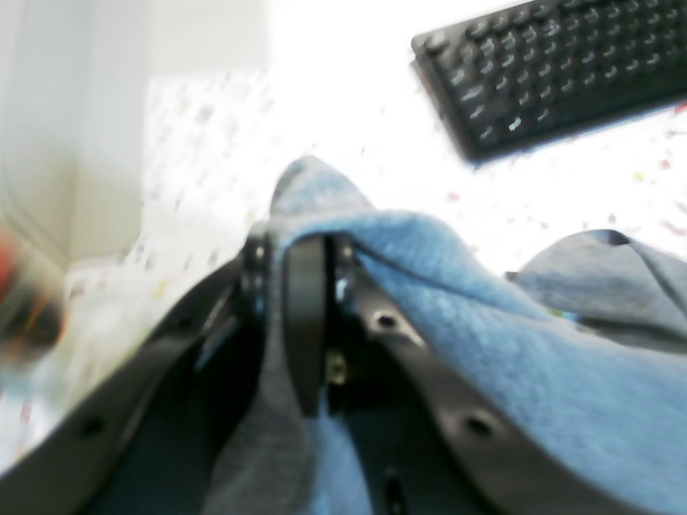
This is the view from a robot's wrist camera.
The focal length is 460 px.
Of the surface at (163, 438) and the surface at (672, 11), which sits deeper in the scene?
The surface at (672, 11)
Tell me how far into the scene the surface at (668, 206) sits, measured from the camera. A rough figure will do.
0.37 metres
Give the depth of the surface at (346, 72) relative to the camera. A rough figure will do.
0.43 metres
What's the distance from my viewpoint to the surface at (673, 199)? A rough figure will do.
0.37 metres
Looking at this photo, what's the depth of the surface at (432, 110)? A rough figure will do.
0.41 metres
What's the camera depth reading for the surface at (217, 175)? A rough figure will do.
0.39 metres
